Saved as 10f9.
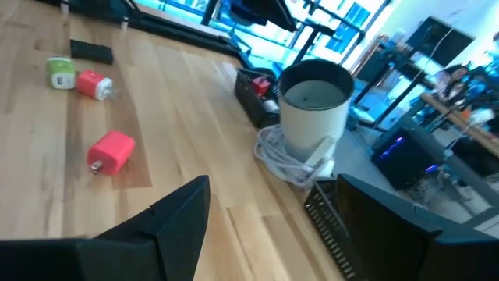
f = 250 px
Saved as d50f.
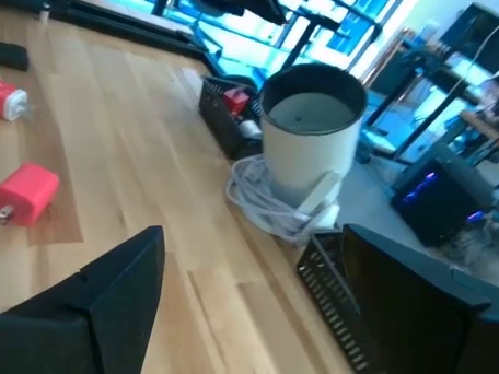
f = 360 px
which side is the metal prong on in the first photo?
left
